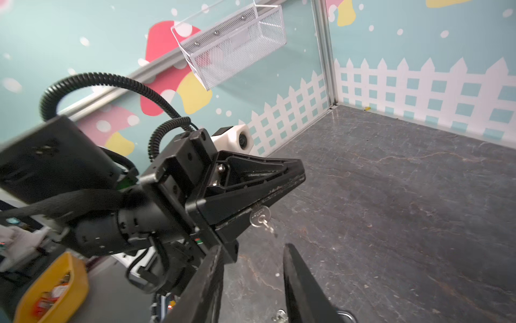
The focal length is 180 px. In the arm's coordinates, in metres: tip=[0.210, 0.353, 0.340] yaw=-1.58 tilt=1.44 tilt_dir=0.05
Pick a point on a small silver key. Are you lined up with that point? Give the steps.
Small silver key: pixel (260, 217)
Where the gripper would land if lowered straight down: below the picture
Error right in the picture: about -0.001 m
Error up in the picture: about 0.037 m
Picture right, in the arm's axes = (cos(yaw), sin(yaw)) = (cos(-1.58), sin(-1.58)) = (-0.009, -1.000)
Picture up, in the arm's axes = (-sin(yaw), cos(yaw)) = (1.000, -0.009)
Move = error right * picture right + error up * picture up = -0.001 * (-0.009, -1.000) + 0.037 * (1.000, -0.009) = (0.037, 0.001) m
New position = tip + move = (0.210, 0.353) + (0.037, 0.001) = (0.247, 0.354) m
Distance to move = sqrt(0.037^2 + 0.001^2) = 0.037 m
Lined up (within 0.02 m)? 0.037 >= 0.02, so no
